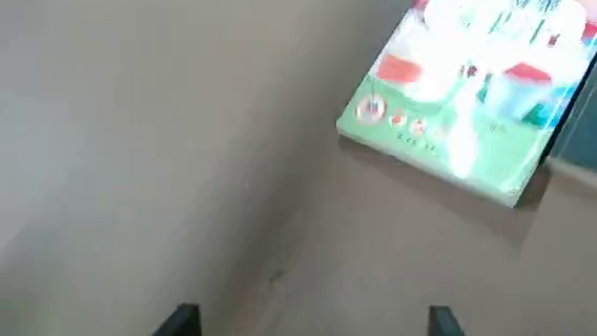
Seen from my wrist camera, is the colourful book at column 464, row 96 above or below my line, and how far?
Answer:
It's 9.7 centimeters up.
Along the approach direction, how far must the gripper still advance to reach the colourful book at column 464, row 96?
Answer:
That'd be 19.9 centimeters.
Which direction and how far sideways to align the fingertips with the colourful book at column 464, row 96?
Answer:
11.0 centimeters to the right.
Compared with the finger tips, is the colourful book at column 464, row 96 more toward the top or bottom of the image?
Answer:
The colourful book at column 464, row 96 is nearer the top of the image than the finger tips.
